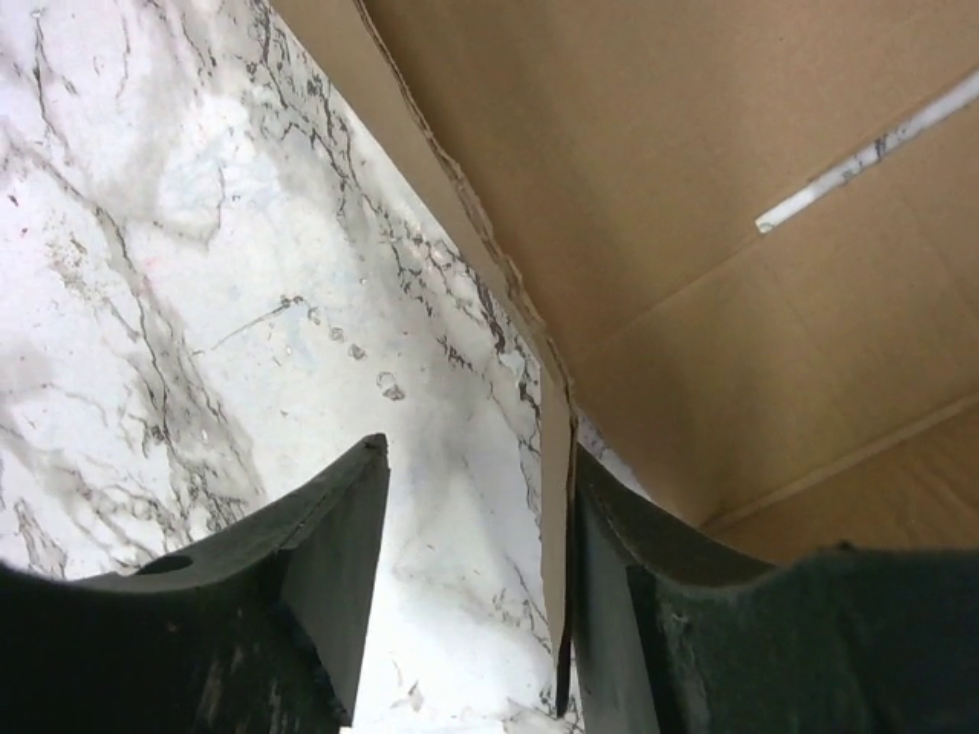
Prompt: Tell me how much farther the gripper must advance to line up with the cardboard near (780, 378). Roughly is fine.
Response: Still 12 mm.

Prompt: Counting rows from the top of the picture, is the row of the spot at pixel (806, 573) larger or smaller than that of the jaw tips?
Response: The row number is larger for the spot at pixel (806, 573).

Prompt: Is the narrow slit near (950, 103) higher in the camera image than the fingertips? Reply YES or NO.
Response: YES.

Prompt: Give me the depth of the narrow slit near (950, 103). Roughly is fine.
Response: Roughly 122 mm.

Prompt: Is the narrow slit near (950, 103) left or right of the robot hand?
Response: Right, judging by the image.

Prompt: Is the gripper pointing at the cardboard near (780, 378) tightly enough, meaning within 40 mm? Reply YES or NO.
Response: NO

